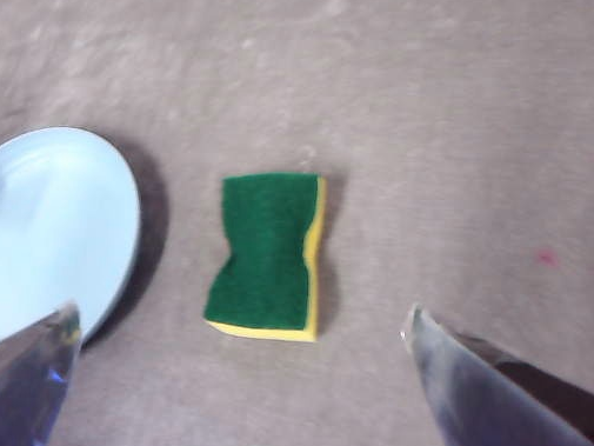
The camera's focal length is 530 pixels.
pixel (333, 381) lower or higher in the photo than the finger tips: Lower
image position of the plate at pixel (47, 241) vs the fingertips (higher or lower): Higher
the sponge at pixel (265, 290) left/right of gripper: Right
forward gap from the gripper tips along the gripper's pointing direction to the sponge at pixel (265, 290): 0.160 m
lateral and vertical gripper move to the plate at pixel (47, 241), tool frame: 0.159 m left, 0.100 m down
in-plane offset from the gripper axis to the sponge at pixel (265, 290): 0.011 m right, 0.080 m down
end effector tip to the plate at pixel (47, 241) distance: 0.332 m
